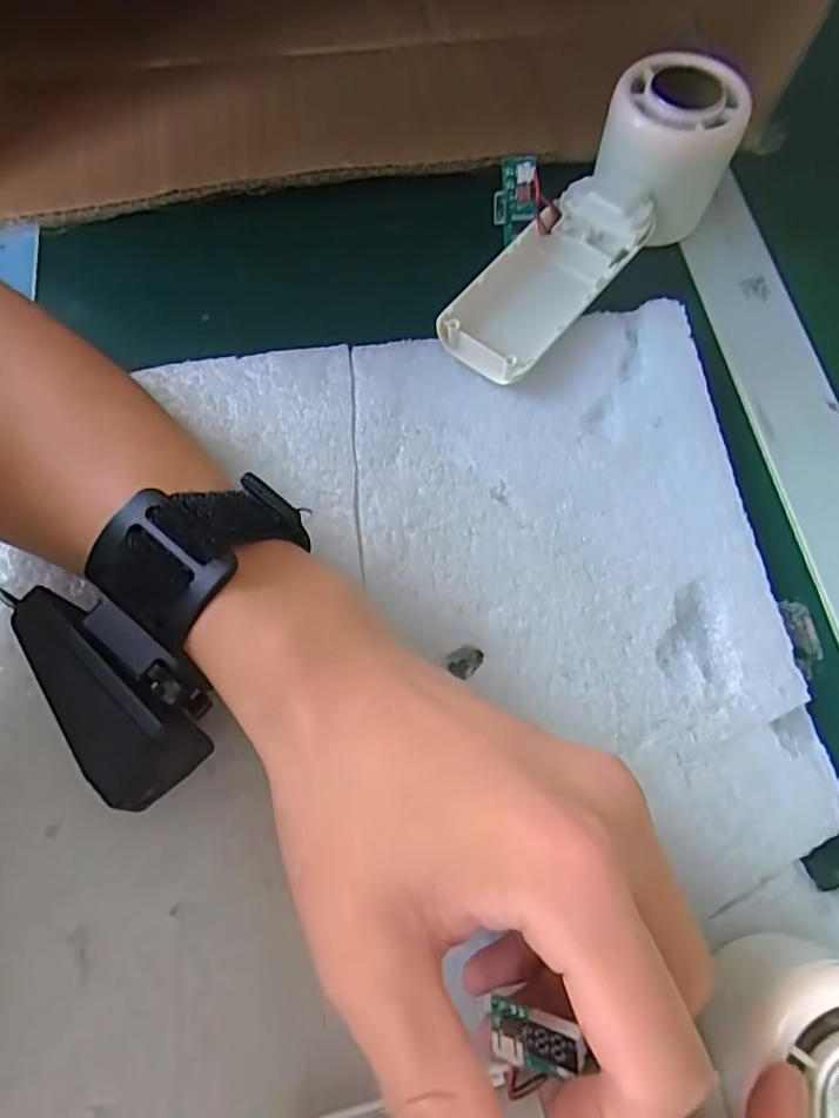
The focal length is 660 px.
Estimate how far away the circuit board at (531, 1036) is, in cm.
15.3
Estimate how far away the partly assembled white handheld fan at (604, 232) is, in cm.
27.6
